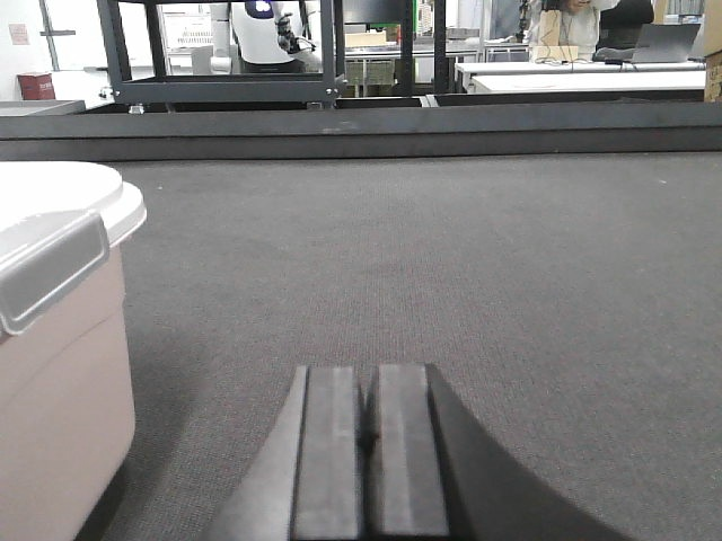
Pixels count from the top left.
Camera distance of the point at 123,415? ~28.8 cm
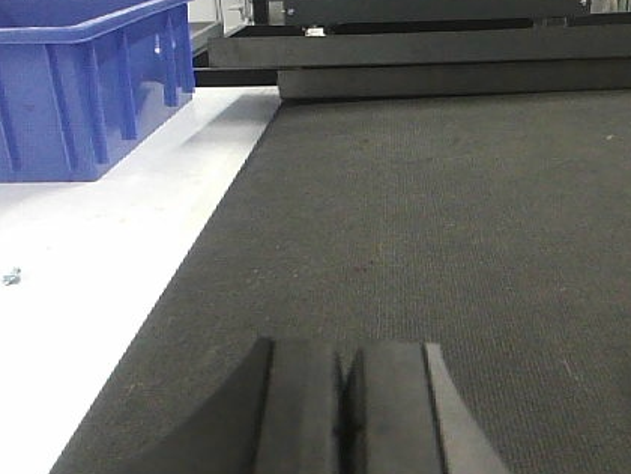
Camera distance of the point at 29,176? ~78.8 cm
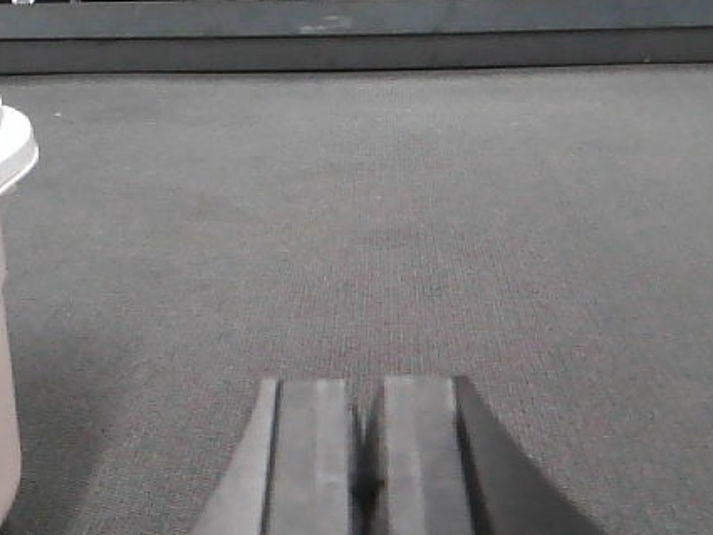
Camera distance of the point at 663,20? ~87.6 cm
